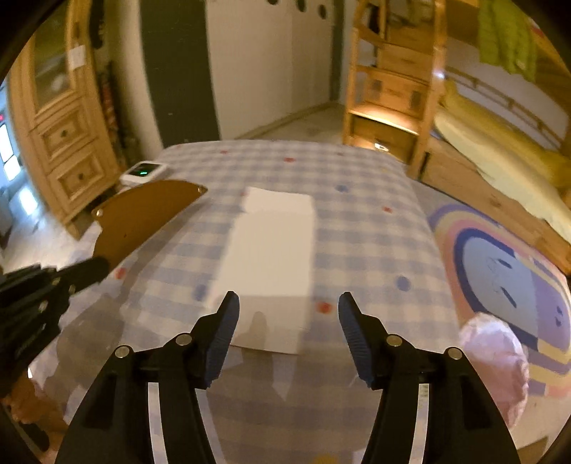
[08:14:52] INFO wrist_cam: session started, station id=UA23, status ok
How far is the wooden bunk bed located at (455, 174) from where the picture was taken? Use a full sentence.
Answer:
In this image, the depth of the wooden bunk bed located at (455, 174) is roughly 86.9 centimeters.
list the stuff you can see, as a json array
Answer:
["white rectangular object", "checked tablecloth", "brown object", "small white device", "black grippers", "wooden bunk bed", "wooden cabinet", "green cloth", "pink basin", "colourful patterned mat"]
How far back from the lens is the spot at pixel (318, 110)? Use a full sentence.
Answer:
The distance from the camera to the spot at pixel (318, 110) is 192.4 centimeters.
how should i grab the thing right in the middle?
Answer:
gently, by its long sides
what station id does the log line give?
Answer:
UA23
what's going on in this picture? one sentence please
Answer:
a black gripper is reaching over a white rectangular object on a checked tablecloth, with another black gripper at the left by a brown object and a wooden bunk bed in the background.
